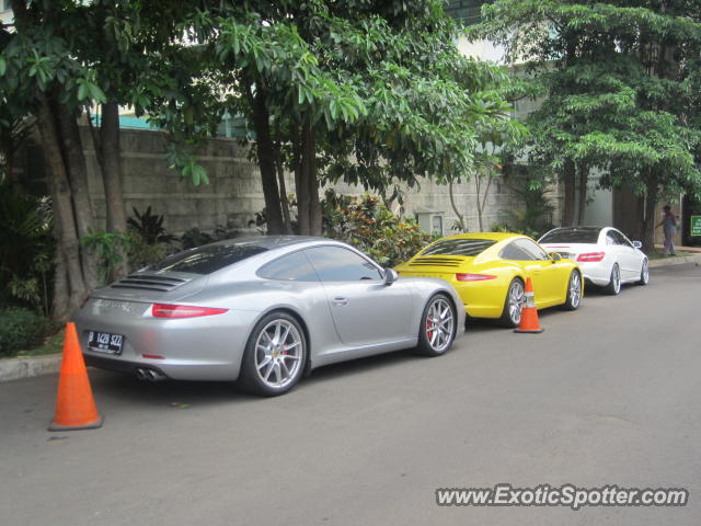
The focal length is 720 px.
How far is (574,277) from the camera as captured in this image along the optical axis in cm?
1200

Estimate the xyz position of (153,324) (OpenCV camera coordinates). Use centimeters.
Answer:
(-156, 49, 573)

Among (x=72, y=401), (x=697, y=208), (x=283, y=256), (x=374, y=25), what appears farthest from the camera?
(x=697, y=208)

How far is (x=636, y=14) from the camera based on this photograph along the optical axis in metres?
17.1

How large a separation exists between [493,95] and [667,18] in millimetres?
8915

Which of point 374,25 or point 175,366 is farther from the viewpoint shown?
point 374,25

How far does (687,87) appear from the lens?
18.3 m

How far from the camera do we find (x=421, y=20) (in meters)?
11.0

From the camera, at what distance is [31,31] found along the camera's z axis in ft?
23.6

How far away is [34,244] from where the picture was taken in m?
8.92

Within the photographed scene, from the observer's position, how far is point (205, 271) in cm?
642

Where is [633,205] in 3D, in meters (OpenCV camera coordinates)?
(10.19, -2.07, 26.09)

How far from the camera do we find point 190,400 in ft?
20.5

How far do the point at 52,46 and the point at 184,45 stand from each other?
384 cm

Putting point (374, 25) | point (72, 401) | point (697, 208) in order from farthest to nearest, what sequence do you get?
1. point (697, 208)
2. point (374, 25)
3. point (72, 401)

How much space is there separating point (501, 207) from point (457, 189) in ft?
8.14

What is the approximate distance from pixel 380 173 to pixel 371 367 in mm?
5111

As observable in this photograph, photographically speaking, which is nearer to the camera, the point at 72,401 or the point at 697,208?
the point at 72,401

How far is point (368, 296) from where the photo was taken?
728cm

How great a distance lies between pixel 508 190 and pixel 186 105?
15175 mm

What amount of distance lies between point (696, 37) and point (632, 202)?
28.9 ft

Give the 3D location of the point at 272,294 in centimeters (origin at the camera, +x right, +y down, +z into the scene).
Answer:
(-68, 27, 630)

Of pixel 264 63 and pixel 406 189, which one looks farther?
pixel 406 189
